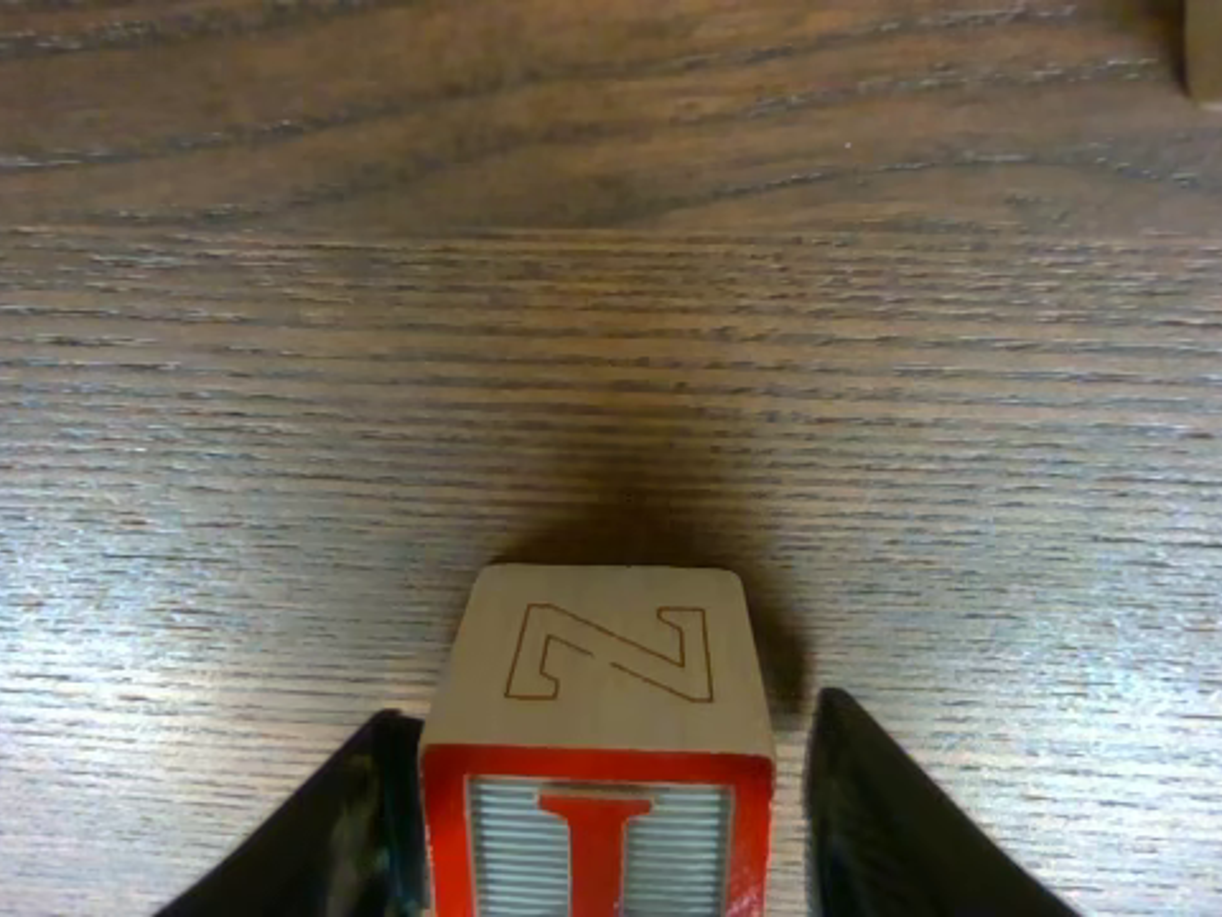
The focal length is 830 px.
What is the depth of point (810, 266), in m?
0.082
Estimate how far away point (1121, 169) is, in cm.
7.7
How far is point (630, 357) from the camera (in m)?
0.087
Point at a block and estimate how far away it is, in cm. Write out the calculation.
Pixel: (596, 750)
Endpoints: (423, 741), (772, 741)
Span in pixels = 772 - 423 = 349 px
Actual span ≈ 3.0 cm
Depth = focal length · actual span / span in pixels = 830 · 3.0 / 349 = 7.1 cm
